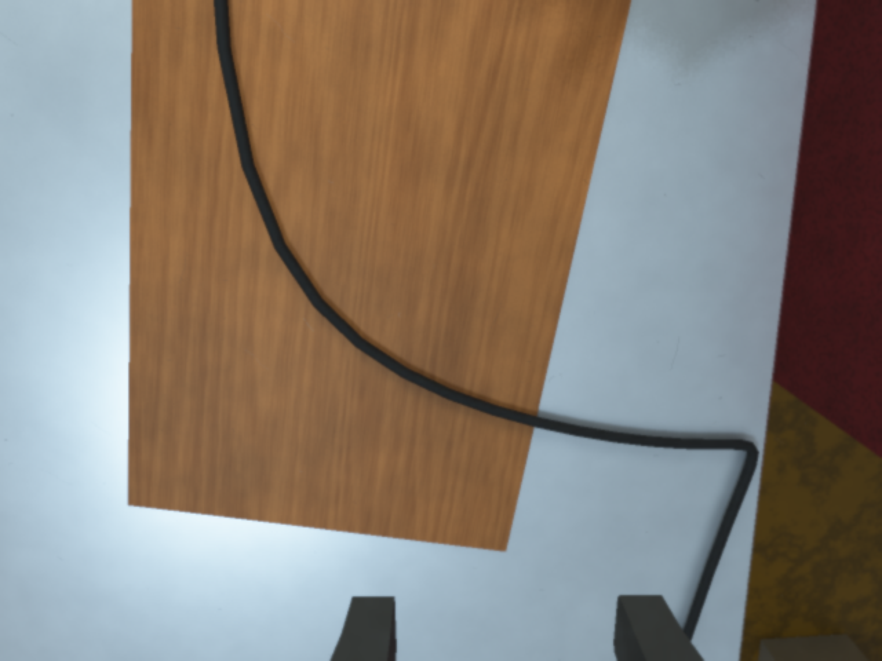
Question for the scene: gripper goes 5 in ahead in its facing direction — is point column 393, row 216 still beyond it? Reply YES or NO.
YES
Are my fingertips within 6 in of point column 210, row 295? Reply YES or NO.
NO
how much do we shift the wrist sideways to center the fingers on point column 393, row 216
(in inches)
1.4 in to the left
